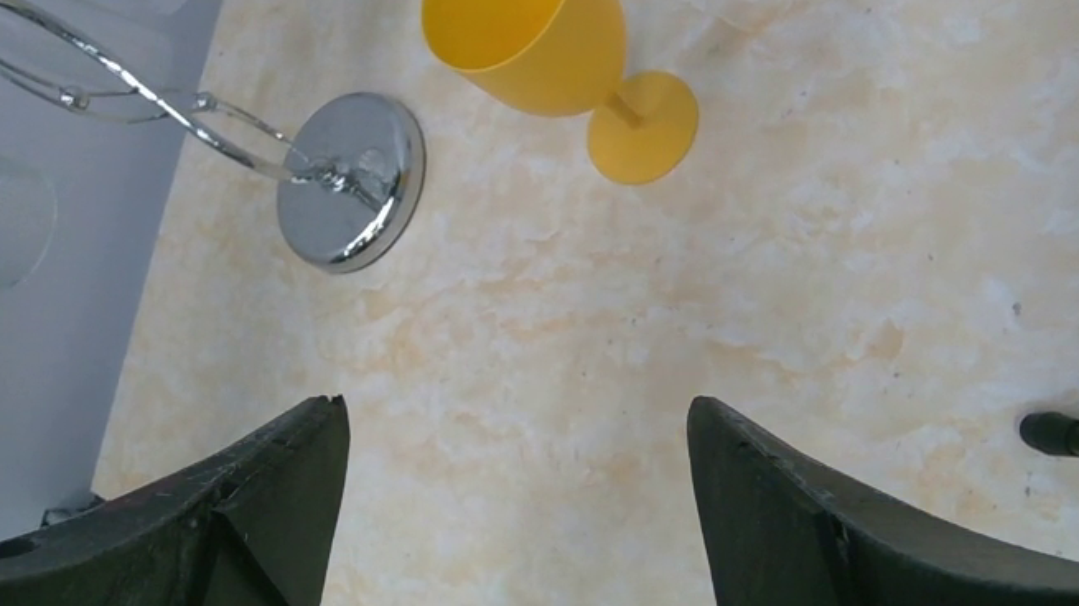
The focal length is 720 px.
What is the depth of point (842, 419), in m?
0.360
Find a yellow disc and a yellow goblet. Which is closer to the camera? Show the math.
Yellow disc: at (635, 153), depth ~ 44.7 cm
Yellow goblet: at (523, 9), depth ~ 36.1 cm
Depths: 36.1 < 44.7
Answer: yellow goblet
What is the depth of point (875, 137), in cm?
37.7
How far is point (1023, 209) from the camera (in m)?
0.335
